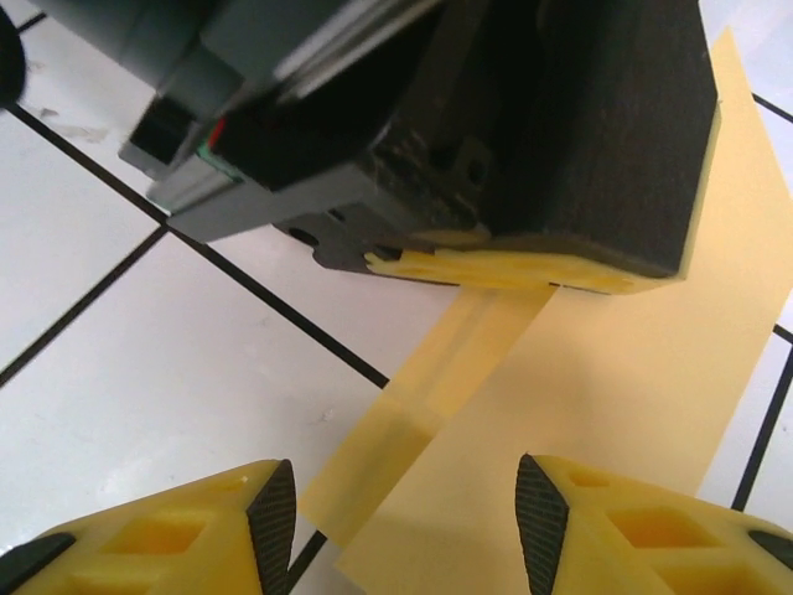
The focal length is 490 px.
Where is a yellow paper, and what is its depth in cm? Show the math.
Pixel: (695, 335)
Opposite edges: (543, 310), (719, 439)
Size in pixels = √((719 − 543)² + (439 − 310)²) = 218 px
Physical size ≈ 7.0 cm
Depth = focal length × physical size / size in pixels = 490 × 7.0 / 218 = 15.7 cm
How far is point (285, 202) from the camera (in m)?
0.065
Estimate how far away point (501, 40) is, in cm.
6.3
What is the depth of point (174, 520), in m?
0.071
